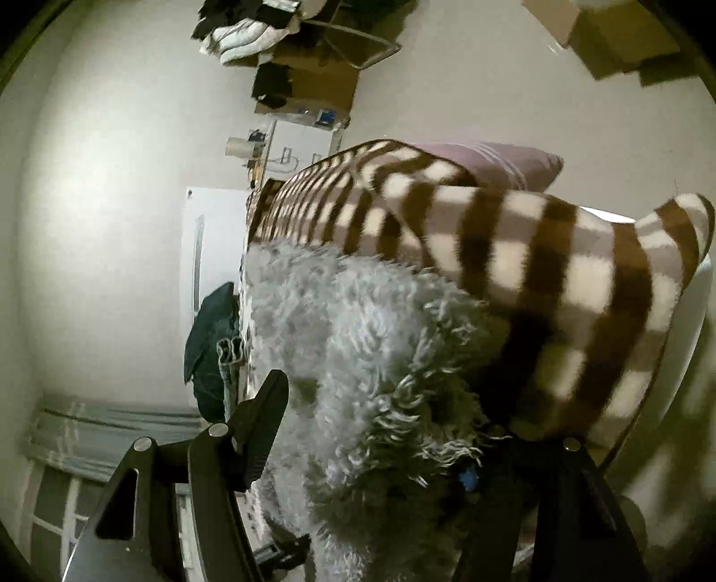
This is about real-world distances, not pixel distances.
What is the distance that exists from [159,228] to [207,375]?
104.5cm

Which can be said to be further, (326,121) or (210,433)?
(326,121)

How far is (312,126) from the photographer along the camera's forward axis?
4.792 feet

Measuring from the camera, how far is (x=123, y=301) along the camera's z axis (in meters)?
1.482

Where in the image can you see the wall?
(90,202)

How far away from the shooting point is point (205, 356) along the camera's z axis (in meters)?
1.368

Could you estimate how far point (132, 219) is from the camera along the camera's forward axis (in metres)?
1.384

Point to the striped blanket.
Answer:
(537, 269)

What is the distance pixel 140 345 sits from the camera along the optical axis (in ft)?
5.252

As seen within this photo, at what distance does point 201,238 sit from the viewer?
63.45 inches

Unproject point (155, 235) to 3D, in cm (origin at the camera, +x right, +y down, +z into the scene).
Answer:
(-142.4, -42.0, 149.1)

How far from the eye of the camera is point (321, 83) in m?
1.316

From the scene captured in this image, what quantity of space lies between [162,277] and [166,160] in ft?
2.693

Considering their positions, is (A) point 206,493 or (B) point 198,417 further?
(B) point 198,417

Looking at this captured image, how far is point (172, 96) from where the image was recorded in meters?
1.233

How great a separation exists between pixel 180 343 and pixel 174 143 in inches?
56.66

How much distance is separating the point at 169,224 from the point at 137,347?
97.5cm

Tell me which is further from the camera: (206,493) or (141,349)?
(141,349)

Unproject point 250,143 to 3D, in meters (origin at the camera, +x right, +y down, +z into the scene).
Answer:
(-0.724, -0.979, 1.486)
